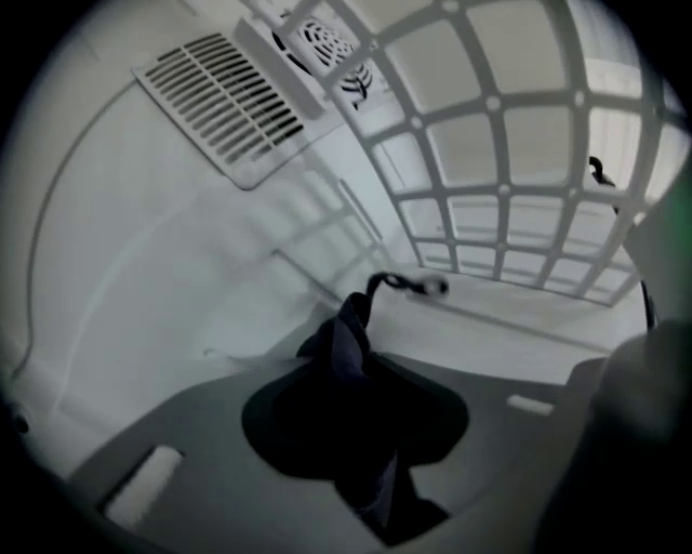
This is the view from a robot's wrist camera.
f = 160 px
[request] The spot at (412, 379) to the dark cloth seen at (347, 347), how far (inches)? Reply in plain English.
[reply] The direct distance between the spot at (412, 379) and the dark cloth seen at (347, 347) works out to 1.6 in.
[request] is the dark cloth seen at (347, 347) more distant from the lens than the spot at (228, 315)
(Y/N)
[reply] Y.
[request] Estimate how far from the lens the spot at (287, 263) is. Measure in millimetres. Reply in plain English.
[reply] Measured from the camera, the spot at (287, 263) is 72 mm away.
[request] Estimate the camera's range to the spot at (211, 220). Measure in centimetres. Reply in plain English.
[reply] The camera is separated from the spot at (211, 220) by 4.7 cm.
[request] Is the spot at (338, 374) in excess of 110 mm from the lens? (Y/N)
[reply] N.
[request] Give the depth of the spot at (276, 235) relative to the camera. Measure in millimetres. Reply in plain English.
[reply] The spot at (276, 235) appears at a camera distance of 65 mm.
